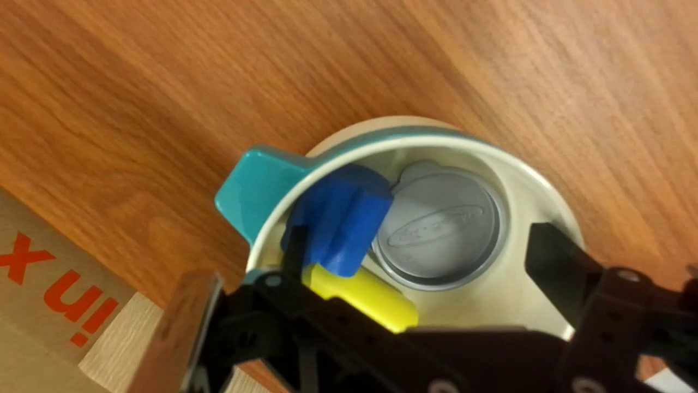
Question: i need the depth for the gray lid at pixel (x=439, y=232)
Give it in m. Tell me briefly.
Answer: Roughly 0.201 m from the viewpoint.

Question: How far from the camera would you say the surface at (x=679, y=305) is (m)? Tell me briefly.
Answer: Looks like 0.111 m.

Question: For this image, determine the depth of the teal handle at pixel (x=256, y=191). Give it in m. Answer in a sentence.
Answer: Its depth is about 0.153 m.

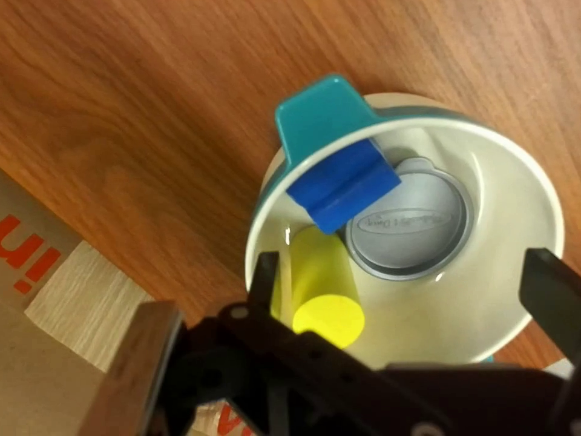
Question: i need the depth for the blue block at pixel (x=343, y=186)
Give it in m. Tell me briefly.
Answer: Roughly 0.176 m from the viewpoint.

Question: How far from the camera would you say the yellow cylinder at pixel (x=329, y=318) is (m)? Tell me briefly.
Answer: Looks like 0.178 m.

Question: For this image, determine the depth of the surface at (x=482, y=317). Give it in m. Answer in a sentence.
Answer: Its depth is about 0.195 m.

